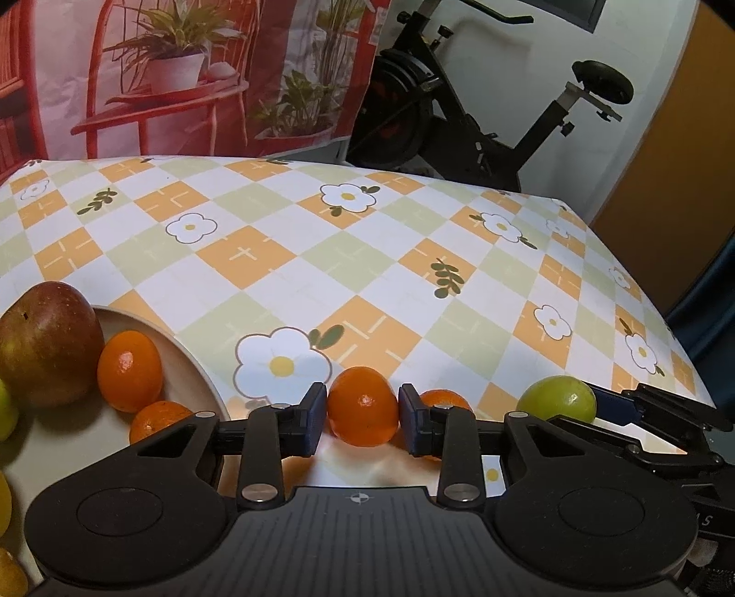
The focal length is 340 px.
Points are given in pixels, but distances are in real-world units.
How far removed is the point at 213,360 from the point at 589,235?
53.4 cm

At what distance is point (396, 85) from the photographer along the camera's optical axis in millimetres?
1046

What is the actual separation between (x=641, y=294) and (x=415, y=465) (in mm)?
439

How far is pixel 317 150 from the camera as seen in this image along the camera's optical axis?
1.103m

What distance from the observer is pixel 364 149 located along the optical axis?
4.215ft

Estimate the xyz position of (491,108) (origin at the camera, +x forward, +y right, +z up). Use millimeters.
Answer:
(1142, 527, 818)

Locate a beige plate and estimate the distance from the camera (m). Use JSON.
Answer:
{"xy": [193, 363], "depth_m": 0.148}

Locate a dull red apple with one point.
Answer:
(46, 345)

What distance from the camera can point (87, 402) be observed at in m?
0.136

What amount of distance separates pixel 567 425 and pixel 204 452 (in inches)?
6.10

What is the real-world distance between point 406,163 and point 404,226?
1.132 metres

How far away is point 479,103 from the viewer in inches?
45.64

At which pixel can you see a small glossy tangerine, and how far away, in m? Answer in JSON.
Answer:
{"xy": [363, 407], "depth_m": 0.142}

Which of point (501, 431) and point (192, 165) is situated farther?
point (192, 165)

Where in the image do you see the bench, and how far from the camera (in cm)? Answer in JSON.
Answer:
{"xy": [285, 257], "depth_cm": 25.2}

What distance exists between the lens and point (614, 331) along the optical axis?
0.292m

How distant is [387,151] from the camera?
1.241 metres

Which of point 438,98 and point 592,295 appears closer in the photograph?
point 592,295

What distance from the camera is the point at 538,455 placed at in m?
0.068

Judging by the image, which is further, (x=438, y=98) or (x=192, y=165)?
(x=438, y=98)

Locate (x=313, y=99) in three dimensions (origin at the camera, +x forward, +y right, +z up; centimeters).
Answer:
(91.6, -14.5, 65.6)
